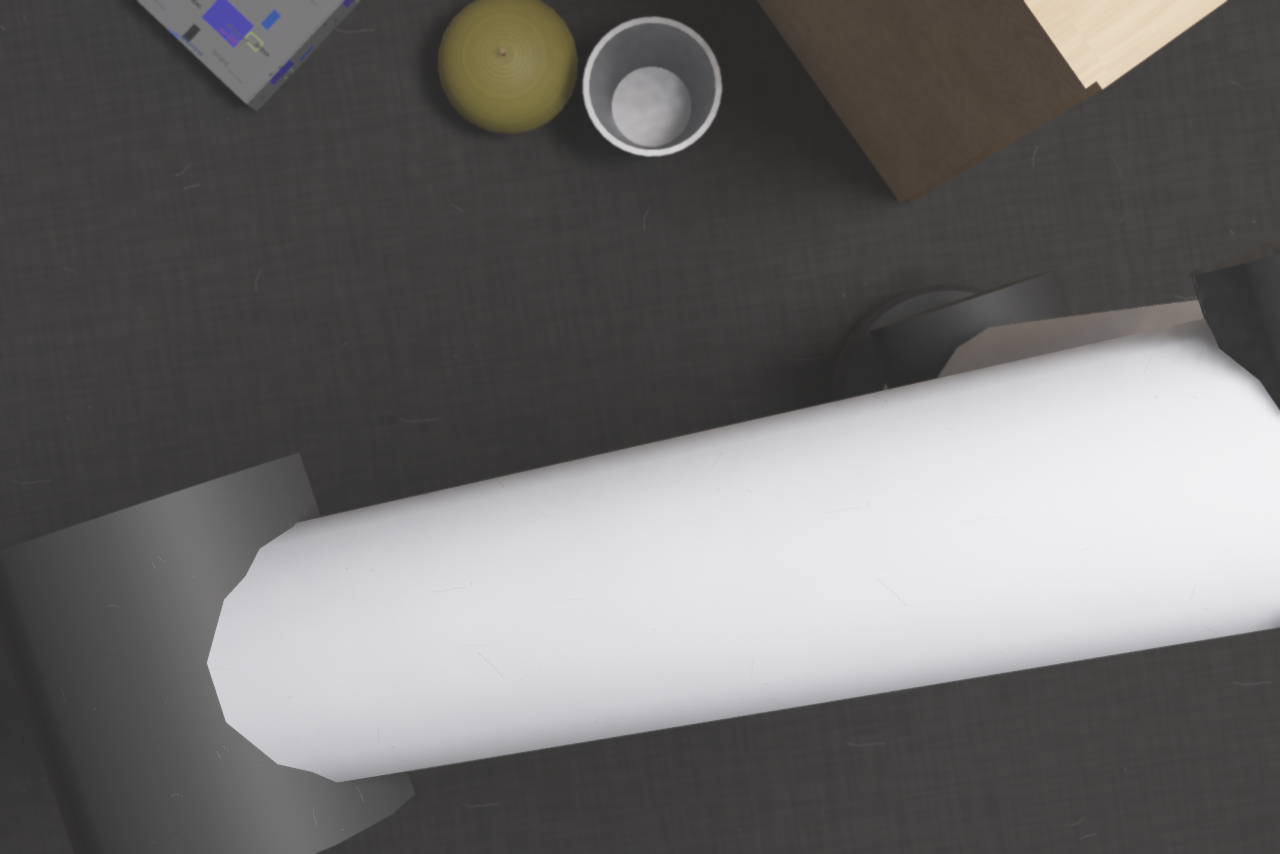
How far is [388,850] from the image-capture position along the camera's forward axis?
47.05 inches

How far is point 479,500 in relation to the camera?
0.532 m

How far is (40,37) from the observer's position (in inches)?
46.46

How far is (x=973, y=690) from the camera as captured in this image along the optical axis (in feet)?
3.910

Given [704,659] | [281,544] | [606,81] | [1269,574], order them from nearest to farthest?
1. [1269,574]
2. [704,659]
3. [281,544]
4. [606,81]

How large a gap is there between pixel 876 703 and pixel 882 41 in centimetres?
42.7

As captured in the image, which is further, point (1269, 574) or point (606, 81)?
point (606, 81)

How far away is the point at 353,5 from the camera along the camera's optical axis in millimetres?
1174

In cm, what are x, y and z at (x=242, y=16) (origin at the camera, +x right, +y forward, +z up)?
(-22.5, 114.8, 23.3)

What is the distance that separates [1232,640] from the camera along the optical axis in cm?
119.1

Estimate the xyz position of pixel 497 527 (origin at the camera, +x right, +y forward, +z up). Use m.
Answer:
(-0.037, 0.522, -0.026)

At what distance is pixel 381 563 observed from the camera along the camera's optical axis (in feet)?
1.745

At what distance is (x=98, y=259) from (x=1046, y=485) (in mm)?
840

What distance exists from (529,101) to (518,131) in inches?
1.06

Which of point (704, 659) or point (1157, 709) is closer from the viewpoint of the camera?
point (704, 659)

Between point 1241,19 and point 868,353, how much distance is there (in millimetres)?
296

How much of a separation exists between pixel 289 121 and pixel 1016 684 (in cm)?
53.9

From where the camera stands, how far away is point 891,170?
1139mm

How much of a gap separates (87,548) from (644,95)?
0.689 metres

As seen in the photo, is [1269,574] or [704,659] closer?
[1269,574]

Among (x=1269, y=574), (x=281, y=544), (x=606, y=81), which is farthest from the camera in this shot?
(x=606, y=81)

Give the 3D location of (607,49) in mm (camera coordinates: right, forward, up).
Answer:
(-18, 1102, 206)

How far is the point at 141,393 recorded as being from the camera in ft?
3.893
